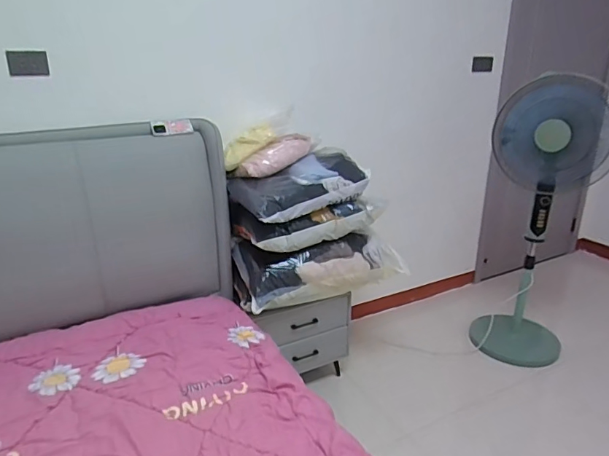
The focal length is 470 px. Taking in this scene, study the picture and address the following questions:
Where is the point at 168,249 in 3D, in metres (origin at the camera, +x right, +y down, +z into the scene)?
(-0.506, 0.080, 1.715)

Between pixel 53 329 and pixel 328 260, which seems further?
pixel 328 260

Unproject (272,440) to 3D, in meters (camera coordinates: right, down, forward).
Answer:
(-0.080, 0.523, 1.142)

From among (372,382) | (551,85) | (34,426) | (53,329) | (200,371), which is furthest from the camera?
(372,382)

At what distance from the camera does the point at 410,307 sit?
2.346 metres

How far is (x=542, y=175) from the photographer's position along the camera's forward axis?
1.983 metres

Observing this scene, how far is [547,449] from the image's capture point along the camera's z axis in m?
1.821

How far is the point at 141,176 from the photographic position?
164.1 centimetres

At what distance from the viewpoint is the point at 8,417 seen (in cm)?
118.2

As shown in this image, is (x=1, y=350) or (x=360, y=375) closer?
(x=1, y=350)

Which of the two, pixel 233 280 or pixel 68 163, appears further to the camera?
pixel 233 280

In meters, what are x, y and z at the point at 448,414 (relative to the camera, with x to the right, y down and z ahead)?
(0.571, 0.743, 1.870)

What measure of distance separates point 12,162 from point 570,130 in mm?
2026

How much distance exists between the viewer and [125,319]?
1.590 m

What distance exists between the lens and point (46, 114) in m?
1.539

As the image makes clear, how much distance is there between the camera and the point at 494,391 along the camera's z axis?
207.0 centimetres

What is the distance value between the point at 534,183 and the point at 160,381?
1.679 meters

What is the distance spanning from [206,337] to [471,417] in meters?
1.133

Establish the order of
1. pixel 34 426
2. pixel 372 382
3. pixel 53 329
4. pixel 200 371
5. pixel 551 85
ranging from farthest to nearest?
pixel 372 382 → pixel 551 85 → pixel 53 329 → pixel 200 371 → pixel 34 426

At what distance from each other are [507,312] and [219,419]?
1672mm

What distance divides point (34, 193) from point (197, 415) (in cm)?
87.8

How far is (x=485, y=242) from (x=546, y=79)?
3.938ft

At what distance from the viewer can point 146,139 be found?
164.9cm
